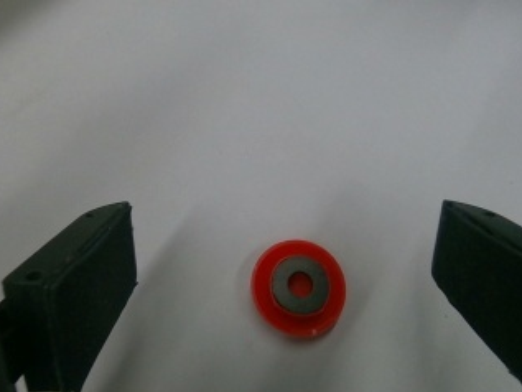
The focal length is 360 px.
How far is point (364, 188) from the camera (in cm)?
13.2
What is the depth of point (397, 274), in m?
0.118
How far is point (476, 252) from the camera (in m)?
0.078
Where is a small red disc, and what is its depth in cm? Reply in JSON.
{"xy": [302, 325], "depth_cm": 10.4}
